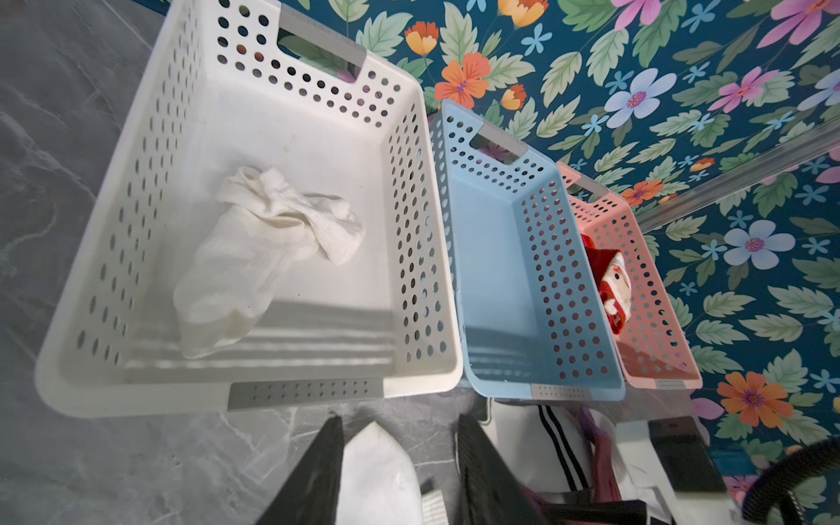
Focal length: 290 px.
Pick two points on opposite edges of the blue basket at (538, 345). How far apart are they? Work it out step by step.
Actual size ≈ 29.5 cm
Edge pixels: (509, 136), (548, 399)
Size in the image = √((548 − 509)² + (399 − 136)²) = 266 px
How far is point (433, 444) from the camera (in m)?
0.263
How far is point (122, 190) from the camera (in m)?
0.146
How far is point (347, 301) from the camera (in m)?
0.268
